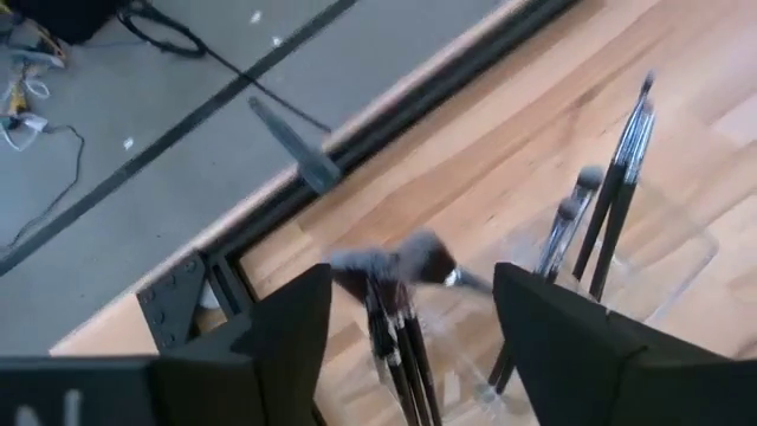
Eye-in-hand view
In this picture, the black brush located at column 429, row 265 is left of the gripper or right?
Right.
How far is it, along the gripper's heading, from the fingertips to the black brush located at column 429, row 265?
5.0cm.
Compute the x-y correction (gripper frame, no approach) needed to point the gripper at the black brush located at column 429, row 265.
1.0cm right, 2.0cm down.
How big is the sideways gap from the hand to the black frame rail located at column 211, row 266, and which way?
14.1cm left.
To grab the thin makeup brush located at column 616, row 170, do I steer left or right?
Right.
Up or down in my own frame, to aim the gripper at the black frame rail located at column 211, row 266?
Down.
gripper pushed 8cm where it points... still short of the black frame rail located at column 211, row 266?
Yes.
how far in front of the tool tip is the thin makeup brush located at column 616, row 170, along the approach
7.8cm.
